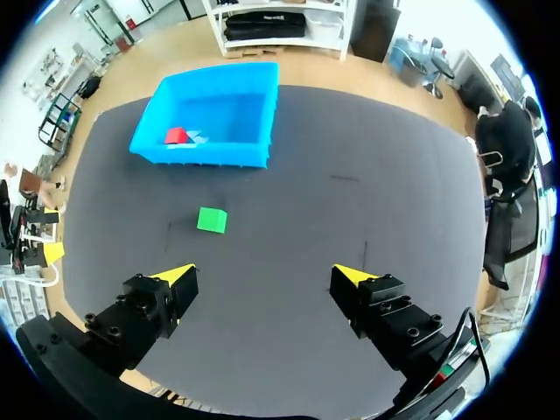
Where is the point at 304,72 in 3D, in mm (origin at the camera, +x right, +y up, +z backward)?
(269, 1028, -1159)

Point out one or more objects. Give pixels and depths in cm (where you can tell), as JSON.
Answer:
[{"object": "red cube", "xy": [175, 135], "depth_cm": 26.6}, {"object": "green cube", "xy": [212, 220], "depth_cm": 23.5}, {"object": "box", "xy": [206, 155]}]

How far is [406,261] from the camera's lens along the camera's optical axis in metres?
0.22

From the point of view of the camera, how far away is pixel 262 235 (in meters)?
0.25

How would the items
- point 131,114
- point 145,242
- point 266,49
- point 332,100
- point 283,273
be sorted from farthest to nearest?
point 266,49, point 131,114, point 332,100, point 145,242, point 283,273

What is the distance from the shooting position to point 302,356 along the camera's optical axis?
0.21 m

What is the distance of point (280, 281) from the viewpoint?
23.8 cm

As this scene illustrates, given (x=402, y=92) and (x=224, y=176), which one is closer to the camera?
(x=224, y=176)

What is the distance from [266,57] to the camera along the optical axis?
124.3cm

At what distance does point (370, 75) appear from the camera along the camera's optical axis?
3.653 ft

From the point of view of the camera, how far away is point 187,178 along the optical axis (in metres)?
0.28

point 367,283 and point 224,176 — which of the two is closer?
point 367,283

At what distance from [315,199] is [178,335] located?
32.2 centimetres

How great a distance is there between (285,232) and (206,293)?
15.0 centimetres

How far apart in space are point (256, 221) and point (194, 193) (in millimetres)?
110

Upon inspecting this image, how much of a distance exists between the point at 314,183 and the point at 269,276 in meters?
0.15

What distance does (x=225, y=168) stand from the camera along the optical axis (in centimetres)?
27.9

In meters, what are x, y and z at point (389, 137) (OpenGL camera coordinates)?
(0.212, 0.118, -0.264)
